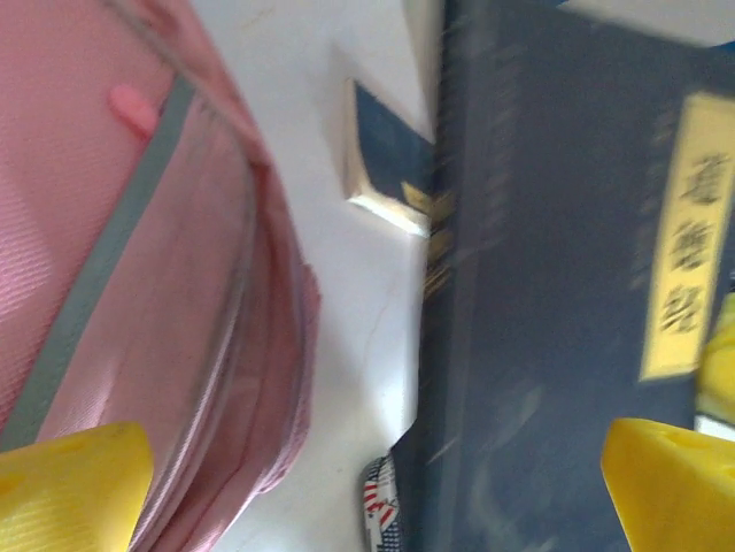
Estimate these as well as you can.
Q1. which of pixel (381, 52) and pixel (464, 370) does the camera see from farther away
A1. Pixel (381, 52)

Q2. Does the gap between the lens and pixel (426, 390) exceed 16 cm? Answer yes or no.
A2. No

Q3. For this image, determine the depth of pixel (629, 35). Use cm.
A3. Approximately 12.4 cm

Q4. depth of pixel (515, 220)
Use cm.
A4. Approximately 11.8 cm

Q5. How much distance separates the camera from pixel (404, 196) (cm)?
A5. Approximately 48.6 cm

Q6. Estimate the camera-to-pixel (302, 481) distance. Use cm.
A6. Approximately 32.9 cm

